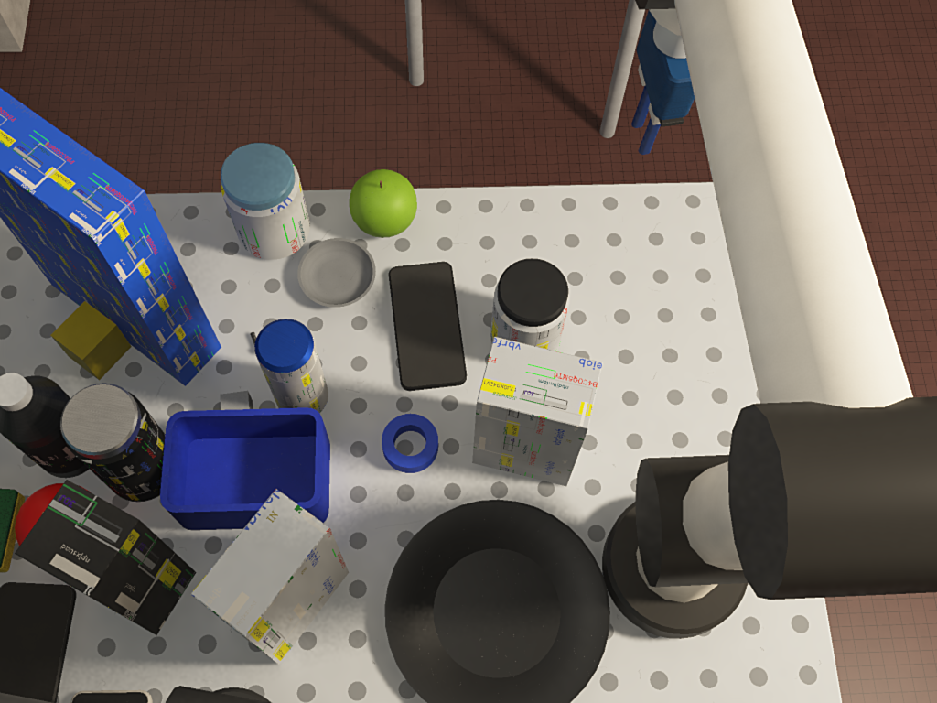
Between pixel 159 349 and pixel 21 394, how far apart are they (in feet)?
0.44

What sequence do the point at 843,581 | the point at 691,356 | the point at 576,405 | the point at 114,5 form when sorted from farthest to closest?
the point at 114,5, the point at 691,356, the point at 576,405, the point at 843,581

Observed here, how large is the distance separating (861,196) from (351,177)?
3.089ft

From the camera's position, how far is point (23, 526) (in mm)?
944

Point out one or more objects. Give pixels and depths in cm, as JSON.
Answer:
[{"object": "jar", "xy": [264, 200], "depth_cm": 102.5}, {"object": "bin", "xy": [243, 464], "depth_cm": 103.5}]

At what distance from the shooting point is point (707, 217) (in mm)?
1158

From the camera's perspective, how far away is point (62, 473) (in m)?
1.02

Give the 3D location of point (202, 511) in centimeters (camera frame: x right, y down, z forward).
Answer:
(-23.9, 14.4, 95.0)

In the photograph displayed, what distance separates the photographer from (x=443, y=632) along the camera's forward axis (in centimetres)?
97.4

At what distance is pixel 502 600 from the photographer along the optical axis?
3.237 feet

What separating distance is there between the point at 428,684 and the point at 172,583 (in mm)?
247

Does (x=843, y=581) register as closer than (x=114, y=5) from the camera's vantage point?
Yes

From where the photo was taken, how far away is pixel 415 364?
3.525 ft

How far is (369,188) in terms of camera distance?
3.576ft

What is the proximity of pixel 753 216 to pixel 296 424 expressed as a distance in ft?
1.75

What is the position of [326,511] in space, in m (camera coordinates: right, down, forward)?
(-0.135, 0.152, 1.003)

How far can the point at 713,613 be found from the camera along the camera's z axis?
955 mm
